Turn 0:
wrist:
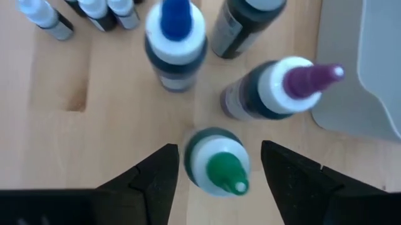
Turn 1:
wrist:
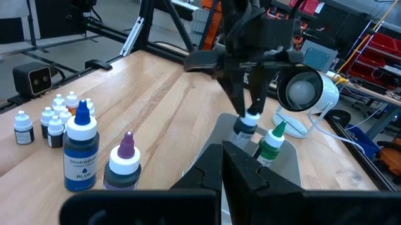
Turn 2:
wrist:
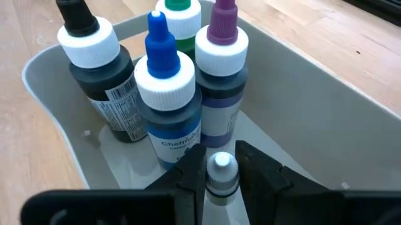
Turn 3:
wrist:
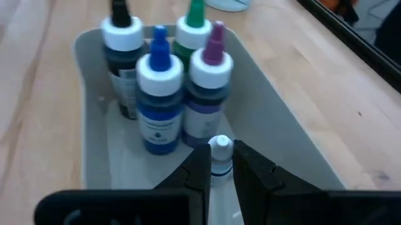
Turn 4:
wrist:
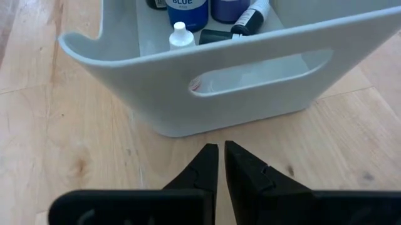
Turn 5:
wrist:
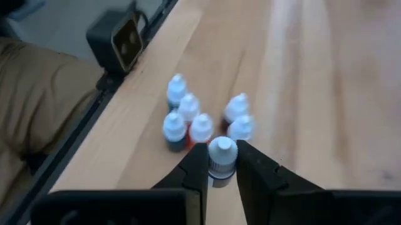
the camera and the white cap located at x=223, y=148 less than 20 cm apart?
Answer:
yep
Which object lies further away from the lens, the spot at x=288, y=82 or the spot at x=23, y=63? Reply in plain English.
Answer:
Of the spot at x=288, y=82 and the spot at x=23, y=63, the one sitting further away is the spot at x=23, y=63.
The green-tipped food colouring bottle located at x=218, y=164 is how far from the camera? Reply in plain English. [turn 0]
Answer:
The green-tipped food colouring bottle located at x=218, y=164 appears at a camera distance of 8.3 cm.
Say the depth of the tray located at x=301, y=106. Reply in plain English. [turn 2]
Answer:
The camera sees the tray located at x=301, y=106 at a depth of 13.4 cm.
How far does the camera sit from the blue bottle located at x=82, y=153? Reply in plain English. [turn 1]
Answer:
The range from the camera to the blue bottle located at x=82, y=153 is 21.1 cm.
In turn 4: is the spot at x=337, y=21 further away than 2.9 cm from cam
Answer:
yep
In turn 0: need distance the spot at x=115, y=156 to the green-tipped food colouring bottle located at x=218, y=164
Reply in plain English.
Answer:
Measured point to point, the spot at x=115, y=156 and the green-tipped food colouring bottle located at x=218, y=164 are 12.6 cm apart.
